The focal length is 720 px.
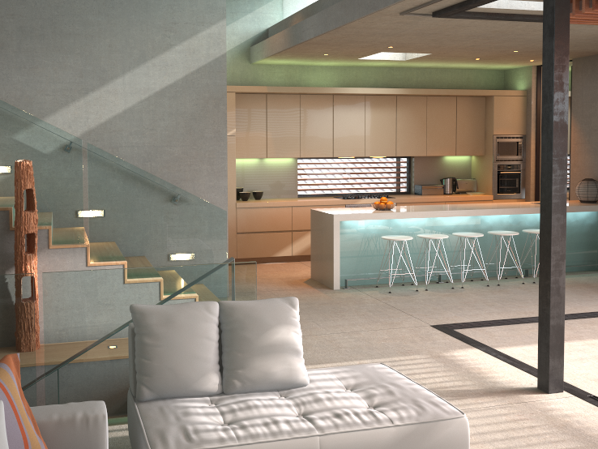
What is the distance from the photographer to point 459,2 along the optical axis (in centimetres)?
620

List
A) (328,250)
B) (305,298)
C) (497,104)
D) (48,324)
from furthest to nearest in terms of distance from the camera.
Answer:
(497,104) > (328,250) > (305,298) > (48,324)

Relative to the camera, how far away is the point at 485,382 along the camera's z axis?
17.5 ft

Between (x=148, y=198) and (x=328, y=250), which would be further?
(x=328, y=250)

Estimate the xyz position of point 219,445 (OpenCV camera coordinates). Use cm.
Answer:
(-36, 99, 325)

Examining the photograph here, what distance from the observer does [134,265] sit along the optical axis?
256 inches

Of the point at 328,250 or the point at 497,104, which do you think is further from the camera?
the point at 497,104

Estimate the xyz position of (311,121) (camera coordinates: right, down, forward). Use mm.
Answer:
(187, -1550, 10692)

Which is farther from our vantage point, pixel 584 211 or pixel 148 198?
pixel 584 211

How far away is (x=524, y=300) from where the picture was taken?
26.6 ft

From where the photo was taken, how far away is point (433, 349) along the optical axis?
20.3 ft

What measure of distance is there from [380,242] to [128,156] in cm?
327

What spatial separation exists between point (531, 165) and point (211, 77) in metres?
6.01

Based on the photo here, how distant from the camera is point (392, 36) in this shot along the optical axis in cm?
807

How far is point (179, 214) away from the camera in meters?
6.59

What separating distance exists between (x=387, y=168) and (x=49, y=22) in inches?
243

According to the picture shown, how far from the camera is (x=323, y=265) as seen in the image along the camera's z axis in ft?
29.2

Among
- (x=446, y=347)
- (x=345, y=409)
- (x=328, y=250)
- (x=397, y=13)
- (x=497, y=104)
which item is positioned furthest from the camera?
(x=497, y=104)

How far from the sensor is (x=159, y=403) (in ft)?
12.3

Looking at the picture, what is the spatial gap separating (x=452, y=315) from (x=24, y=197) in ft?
14.1

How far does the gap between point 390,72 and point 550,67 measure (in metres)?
6.69

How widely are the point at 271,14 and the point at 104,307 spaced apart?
7383mm

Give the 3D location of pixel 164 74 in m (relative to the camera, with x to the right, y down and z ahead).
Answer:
(-1.48, -1.65, 7.70)
